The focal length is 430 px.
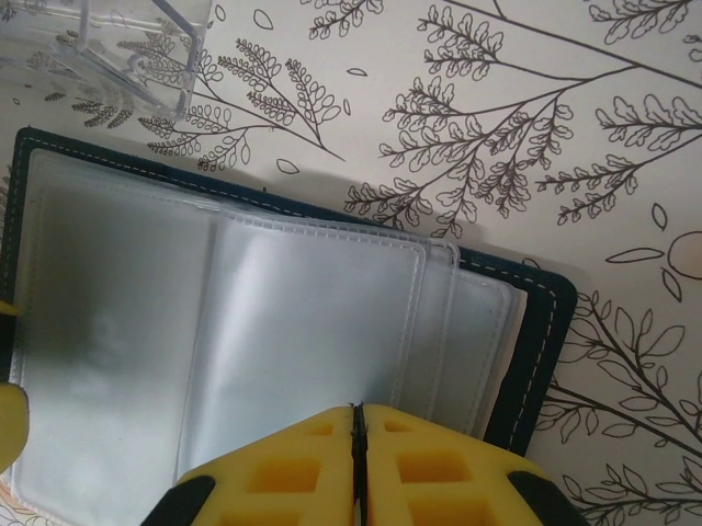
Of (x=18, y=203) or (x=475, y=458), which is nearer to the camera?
(x=475, y=458)

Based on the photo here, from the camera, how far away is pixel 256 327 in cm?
10.2

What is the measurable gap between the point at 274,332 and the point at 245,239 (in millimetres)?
23

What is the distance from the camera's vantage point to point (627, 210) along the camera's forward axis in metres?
0.081

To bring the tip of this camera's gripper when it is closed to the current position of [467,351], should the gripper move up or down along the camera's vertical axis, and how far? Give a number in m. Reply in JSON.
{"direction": "up", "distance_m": 0.017}

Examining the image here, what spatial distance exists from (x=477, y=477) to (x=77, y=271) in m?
0.117

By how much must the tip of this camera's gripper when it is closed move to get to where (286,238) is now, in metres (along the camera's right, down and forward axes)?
(-0.017, -0.041, 0.005)

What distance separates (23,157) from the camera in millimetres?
130

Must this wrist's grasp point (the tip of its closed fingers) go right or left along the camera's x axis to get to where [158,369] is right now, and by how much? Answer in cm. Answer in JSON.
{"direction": "left", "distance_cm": 5.3}

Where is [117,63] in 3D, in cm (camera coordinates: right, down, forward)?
(-6.8, -5.7, 12.1)

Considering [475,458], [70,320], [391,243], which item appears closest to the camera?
[475,458]

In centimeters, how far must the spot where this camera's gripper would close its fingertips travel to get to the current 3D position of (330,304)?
2.7

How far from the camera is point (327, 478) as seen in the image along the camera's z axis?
6.2 cm

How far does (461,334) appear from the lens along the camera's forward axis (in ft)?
0.293

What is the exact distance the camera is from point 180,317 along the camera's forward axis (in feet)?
0.362

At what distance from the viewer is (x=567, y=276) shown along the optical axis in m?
0.085

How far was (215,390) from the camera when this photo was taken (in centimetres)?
10.7

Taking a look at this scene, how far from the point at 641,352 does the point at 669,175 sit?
3.4 centimetres

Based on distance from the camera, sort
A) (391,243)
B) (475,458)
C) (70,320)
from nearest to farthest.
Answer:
(475,458), (391,243), (70,320)

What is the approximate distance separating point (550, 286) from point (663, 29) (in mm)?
51

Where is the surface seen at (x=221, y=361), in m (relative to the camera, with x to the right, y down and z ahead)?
(-0.033, 0.024, 0.106)

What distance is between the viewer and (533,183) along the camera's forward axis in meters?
0.086

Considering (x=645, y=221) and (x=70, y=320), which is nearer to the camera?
(x=645, y=221)

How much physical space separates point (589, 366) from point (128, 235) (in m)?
0.115

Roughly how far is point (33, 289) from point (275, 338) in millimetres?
83

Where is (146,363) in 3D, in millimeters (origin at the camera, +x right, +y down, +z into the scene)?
(-56, 27, 115)

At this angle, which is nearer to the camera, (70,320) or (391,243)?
(391,243)
